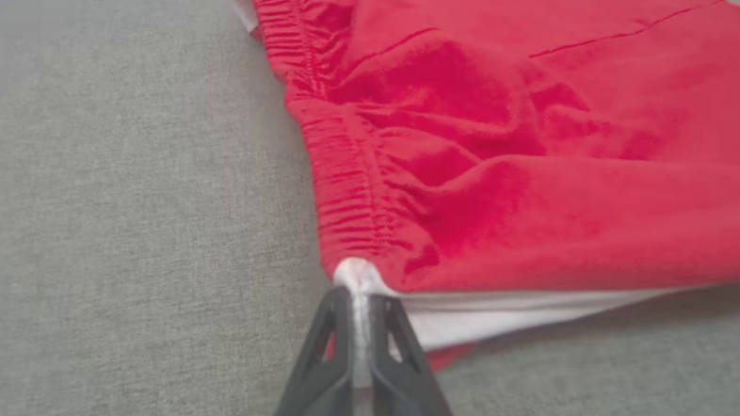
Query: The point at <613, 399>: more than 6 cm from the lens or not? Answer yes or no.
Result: Yes.
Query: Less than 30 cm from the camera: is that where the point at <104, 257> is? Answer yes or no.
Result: Yes.
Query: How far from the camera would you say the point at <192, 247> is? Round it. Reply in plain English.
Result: About 16 cm from the camera.
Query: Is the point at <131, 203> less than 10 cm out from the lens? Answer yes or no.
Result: No.
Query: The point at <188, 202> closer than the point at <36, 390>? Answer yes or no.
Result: No.
